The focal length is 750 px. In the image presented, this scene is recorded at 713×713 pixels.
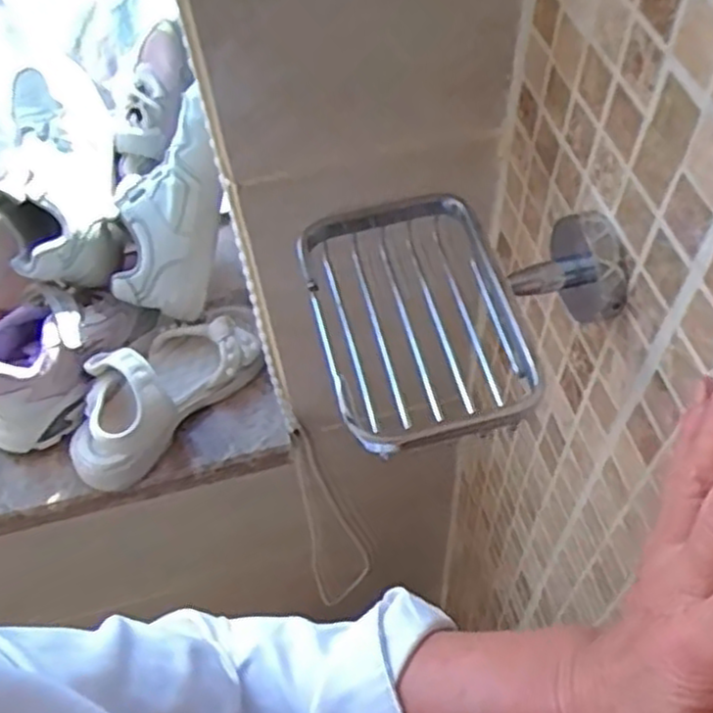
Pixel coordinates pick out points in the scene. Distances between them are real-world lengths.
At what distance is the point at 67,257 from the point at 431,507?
489mm

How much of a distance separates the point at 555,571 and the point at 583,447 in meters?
0.14

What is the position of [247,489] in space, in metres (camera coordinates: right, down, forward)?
(-0.100, 0.121, 0.689)

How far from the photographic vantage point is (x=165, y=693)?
32.6cm

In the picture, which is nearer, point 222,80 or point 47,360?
point 222,80

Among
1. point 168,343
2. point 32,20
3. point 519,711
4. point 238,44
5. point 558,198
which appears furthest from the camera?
point 32,20

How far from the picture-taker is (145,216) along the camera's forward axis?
2.019 ft

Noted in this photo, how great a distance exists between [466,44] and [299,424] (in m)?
0.36

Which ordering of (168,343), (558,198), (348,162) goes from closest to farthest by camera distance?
1. (558,198)
2. (348,162)
3. (168,343)

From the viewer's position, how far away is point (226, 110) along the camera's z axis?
39.6cm

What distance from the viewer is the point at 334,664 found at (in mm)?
369

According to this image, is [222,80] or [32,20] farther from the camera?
[32,20]

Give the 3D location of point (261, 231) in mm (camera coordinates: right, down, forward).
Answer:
(-59, -78, 473)

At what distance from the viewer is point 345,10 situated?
36.9 centimetres

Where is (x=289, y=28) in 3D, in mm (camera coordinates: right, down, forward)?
(-33, -159, 365)

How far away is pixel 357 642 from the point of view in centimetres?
37.6

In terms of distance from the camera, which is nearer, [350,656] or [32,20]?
[350,656]

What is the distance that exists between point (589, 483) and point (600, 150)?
0.20m

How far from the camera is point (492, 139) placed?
45.0 centimetres

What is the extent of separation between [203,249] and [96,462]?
0.19m

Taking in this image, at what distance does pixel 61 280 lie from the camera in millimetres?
639

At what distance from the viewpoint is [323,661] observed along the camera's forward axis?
0.38 meters

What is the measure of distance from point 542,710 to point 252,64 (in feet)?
1.07
